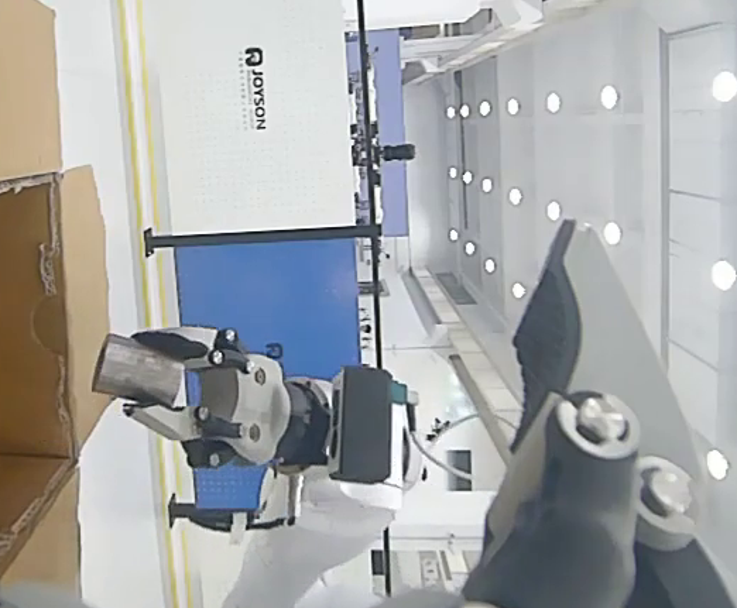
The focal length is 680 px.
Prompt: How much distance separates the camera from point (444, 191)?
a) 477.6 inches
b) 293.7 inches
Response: b) 293.7 inches

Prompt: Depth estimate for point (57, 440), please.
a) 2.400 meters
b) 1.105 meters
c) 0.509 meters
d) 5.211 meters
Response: c) 0.509 meters

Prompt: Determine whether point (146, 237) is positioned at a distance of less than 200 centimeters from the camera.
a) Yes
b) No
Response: b) No

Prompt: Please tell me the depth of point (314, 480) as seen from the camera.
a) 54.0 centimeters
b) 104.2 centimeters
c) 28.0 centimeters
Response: a) 54.0 centimeters

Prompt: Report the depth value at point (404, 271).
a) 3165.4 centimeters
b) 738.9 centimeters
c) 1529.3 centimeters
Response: b) 738.9 centimeters

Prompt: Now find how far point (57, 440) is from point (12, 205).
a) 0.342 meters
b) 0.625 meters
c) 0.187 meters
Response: c) 0.187 meters

